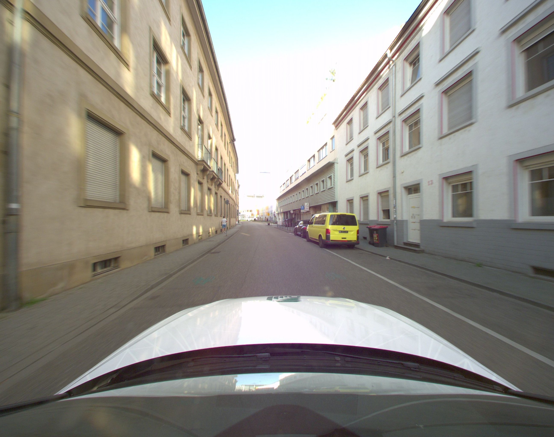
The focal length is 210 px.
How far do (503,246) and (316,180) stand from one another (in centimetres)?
1842

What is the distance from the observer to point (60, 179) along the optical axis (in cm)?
414

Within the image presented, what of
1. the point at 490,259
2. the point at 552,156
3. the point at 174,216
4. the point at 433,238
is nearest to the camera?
the point at 552,156

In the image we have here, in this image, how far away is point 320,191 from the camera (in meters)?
21.9

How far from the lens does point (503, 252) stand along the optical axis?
566 centimetres

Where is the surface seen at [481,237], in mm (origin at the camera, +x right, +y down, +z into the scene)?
(6029, 599, 6236)

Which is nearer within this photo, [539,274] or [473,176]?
[539,274]

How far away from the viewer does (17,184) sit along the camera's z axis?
344 cm

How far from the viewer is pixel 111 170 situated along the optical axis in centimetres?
581

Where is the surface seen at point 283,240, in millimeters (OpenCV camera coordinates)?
(207, 1624, 14617)

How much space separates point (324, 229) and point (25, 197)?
32.4 feet

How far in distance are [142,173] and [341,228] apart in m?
8.75

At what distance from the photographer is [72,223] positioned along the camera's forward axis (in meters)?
4.43

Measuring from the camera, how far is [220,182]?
1978cm

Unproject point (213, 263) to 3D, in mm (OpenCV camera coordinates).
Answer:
(-2373, 1609, 7258)

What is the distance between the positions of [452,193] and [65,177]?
11.2 m

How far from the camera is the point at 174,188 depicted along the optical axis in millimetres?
9572

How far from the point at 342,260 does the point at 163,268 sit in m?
6.08

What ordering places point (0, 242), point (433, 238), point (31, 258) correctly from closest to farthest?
point (0, 242)
point (31, 258)
point (433, 238)

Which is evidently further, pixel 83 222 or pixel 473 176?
pixel 473 176

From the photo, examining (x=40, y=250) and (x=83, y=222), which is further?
(x=83, y=222)

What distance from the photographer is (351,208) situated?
1602 centimetres

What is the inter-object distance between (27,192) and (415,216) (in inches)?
468
